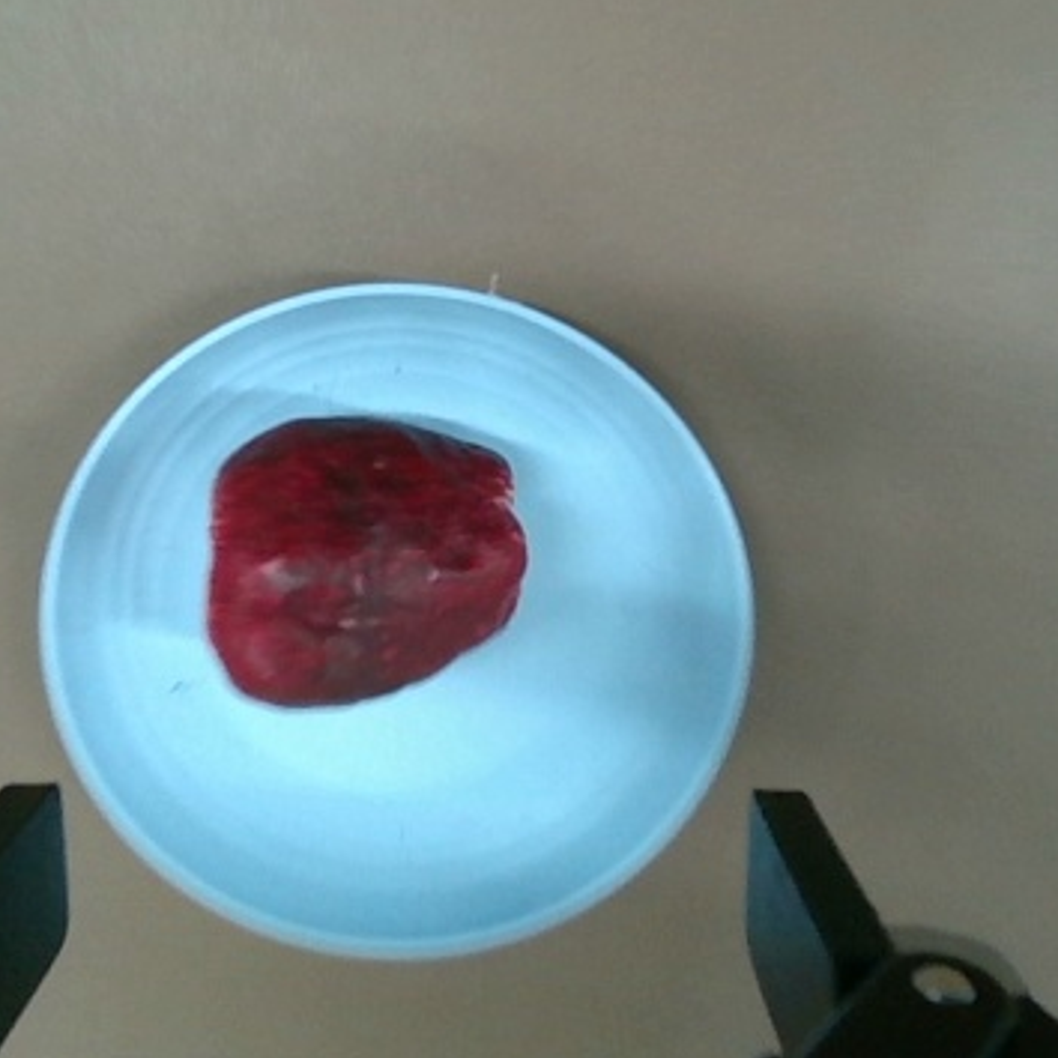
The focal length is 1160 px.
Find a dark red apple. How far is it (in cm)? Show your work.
Position in the image: (366, 539)
Edge pixels: (213, 561), (524, 561)
Span in pixels = 524 − 213 = 311 px
Real span ≈ 7.6 cm
Distance from the camera = focal length × real span ÷ span in pixels = 1160 × 7.6 ÷ 311 = 28.3 cm
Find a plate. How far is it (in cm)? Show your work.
Position in the image: (458, 811)
Edge pixels: (43, 621), (751, 621)
Span in pixels = 751 − 43 = 708 px
Real span ≈ 20.0 cm
Distance from the camera = focal length × real span ÷ span in pixels = 1160 × 20.0 ÷ 708 = 32.8 cm
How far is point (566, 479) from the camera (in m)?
0.339
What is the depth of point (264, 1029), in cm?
37.7
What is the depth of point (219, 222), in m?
0.330
